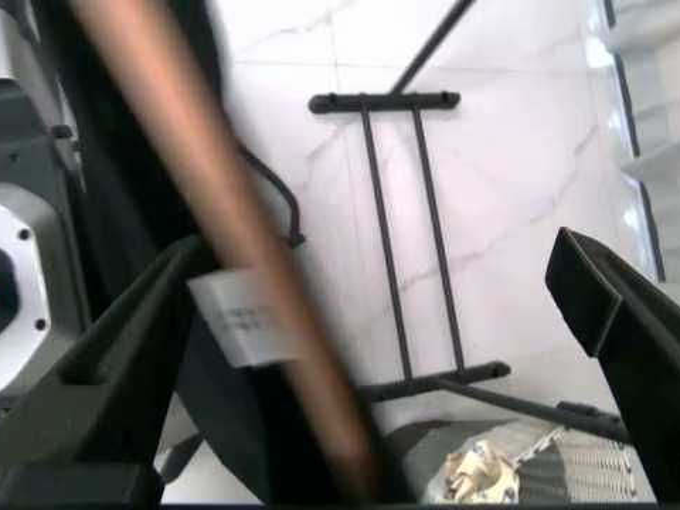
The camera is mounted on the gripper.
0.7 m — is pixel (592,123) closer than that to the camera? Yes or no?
no
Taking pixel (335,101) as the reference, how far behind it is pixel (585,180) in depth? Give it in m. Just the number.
0.205
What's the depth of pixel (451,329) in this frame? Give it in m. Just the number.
1.160
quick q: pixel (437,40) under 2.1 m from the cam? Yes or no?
yes
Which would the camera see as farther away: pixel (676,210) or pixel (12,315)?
pixel (676,210)
